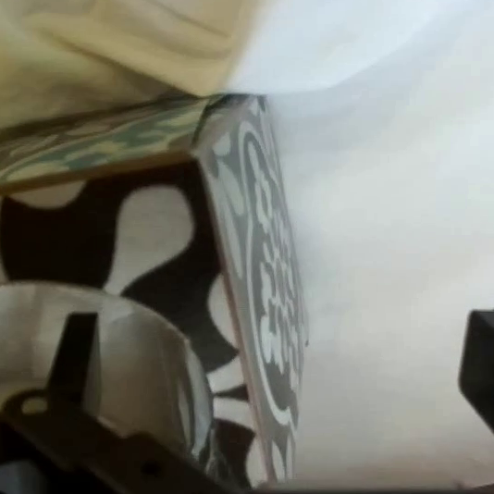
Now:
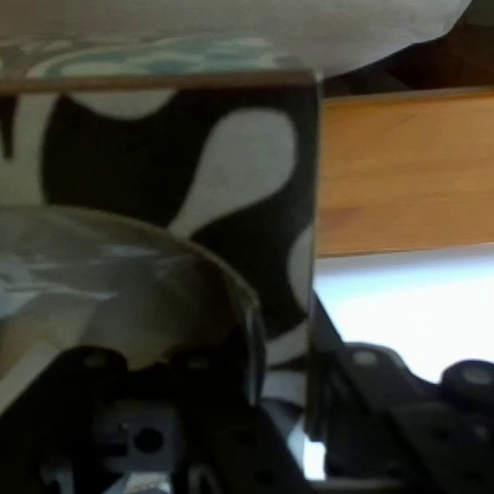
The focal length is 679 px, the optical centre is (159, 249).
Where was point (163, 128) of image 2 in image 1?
moved
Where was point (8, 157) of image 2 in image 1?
moved
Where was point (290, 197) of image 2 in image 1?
moved
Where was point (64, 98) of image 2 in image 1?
moved
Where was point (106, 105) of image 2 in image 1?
moved
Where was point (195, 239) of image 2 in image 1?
moved
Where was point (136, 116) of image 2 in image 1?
moved
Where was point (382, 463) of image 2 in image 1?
on the gripper
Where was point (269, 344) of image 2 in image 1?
on the gripper
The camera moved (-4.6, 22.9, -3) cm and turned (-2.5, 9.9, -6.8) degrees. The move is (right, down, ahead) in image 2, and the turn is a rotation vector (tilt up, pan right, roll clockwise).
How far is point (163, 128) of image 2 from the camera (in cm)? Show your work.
Match in image 1: it moved, so can't triangulate
Depth by eye ~ 11.5 cm
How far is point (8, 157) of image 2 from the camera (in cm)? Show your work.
Match in image 1: it moved, so can't triangulate
Depth by eye ~ 11.8 cm
